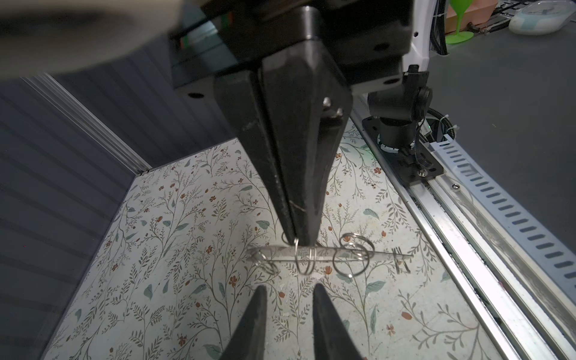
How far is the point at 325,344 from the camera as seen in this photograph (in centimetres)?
6.4

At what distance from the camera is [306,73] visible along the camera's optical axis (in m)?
0.065

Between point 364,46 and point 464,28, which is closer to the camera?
point 364,46

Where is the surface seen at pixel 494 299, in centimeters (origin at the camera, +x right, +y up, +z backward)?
(24.3, -13.1, -23.7)

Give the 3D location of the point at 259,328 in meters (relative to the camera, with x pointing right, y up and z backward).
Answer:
(-0.010, -0.049, -0.071)

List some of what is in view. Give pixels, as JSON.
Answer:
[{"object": "keyring", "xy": [337, 253]}]

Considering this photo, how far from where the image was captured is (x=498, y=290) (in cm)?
24.0

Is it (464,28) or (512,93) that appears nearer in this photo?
(512,93)

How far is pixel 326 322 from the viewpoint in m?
0.070

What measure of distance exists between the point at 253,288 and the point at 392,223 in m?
0.246

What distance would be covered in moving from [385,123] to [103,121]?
798mm

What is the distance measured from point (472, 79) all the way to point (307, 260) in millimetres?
535

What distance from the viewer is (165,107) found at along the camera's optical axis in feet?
2.034

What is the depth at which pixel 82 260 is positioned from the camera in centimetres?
51.1

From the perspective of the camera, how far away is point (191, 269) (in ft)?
1.292

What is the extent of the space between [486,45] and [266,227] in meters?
0.697

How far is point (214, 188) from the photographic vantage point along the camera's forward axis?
0.518 m

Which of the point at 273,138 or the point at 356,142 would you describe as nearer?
the point at 273,138
